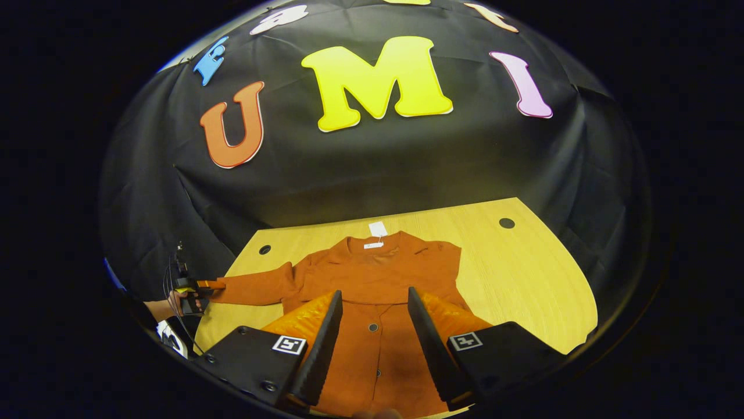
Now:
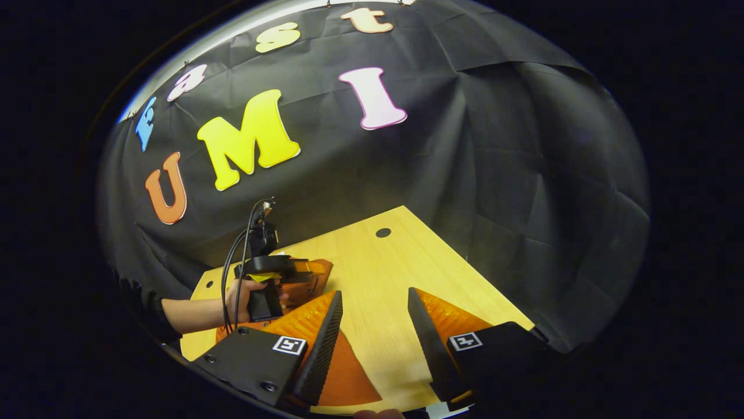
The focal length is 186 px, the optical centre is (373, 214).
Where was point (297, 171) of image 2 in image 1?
[442, 131]
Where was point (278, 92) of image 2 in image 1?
[428, 40]
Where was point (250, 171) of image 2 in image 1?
[379, 115]
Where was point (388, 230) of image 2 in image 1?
[511, 222]
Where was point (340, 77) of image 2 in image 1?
[491, 53]
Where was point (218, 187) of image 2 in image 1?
[322, 127]
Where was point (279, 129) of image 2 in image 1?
[431, 78]
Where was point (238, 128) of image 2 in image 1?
[371, 63]
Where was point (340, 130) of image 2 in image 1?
[497, 103]
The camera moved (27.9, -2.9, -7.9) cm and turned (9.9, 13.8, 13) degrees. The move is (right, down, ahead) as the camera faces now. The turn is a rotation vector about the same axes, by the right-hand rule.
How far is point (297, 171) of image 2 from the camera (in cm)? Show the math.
Same point in image 1: (442, 131)
Lens distortion: too large to triangulate
Depth ≈ 57.8 cm
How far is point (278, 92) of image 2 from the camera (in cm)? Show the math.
Same point in image 1: (428, 40)
Lens distortion: too large to triangulate
Depth ≈ 44.2 cm
